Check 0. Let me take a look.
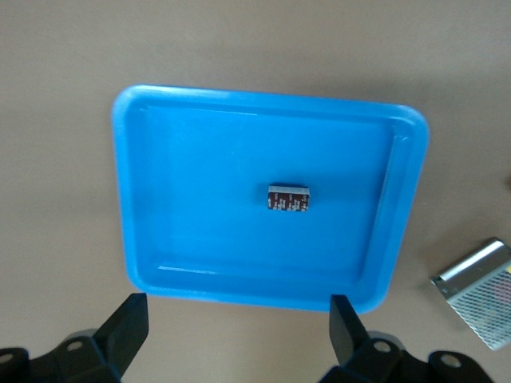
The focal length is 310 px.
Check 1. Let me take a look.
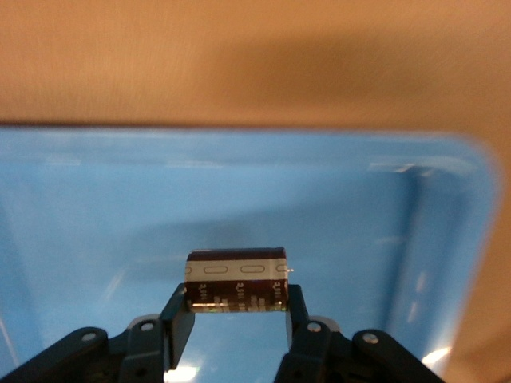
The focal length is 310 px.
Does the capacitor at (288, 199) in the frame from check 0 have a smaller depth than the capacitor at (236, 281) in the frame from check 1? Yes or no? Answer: no
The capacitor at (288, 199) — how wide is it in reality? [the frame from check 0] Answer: around 3cm
